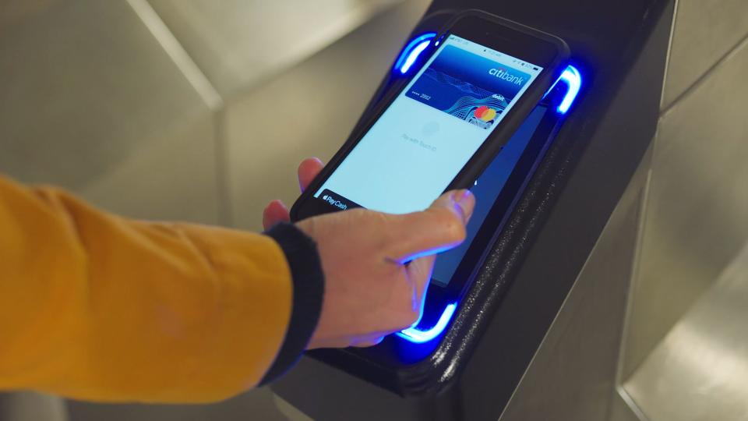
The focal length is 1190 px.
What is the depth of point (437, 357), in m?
0.46
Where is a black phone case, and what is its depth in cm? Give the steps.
Pixel: (491, 140)
Edge pixels: (290, 213), (568, 56)
Size in the image = sqrt((568 - 290)^2 + (213 - 56)^2) = 319 px
Real size: about 12.9 cm
Distance from the camera = focal length * real size / size in the image = 1190 * 12.9 / 319 = 48.1 cm
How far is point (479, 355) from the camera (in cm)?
46.8
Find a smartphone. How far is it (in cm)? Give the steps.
Pixel: (440, 120)
Edge pixels: (293, 218), (545, 33)
Size in the image = sqrt((545 - 293)^2 + (218 - 33)^2) = 313 px
Real size: about 12.9 cm
Distance from the camera = focal length * real size / size in the image = 1190 * 12.9 / 313 = 49.0 cm
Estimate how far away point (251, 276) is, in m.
0.39
